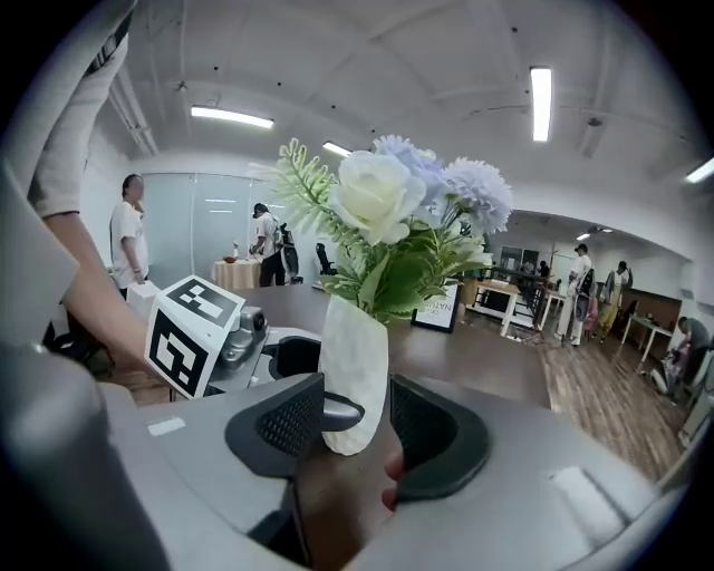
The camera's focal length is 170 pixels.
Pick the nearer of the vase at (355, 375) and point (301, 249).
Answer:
The vase at (355, 375).
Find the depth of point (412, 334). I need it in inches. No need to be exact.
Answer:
20 in.
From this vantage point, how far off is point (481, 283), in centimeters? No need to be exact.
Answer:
211 cm.
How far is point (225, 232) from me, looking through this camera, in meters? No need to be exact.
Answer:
2.51 m.
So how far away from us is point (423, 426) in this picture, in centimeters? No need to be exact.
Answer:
7 cm.
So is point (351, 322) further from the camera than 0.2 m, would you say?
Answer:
No.
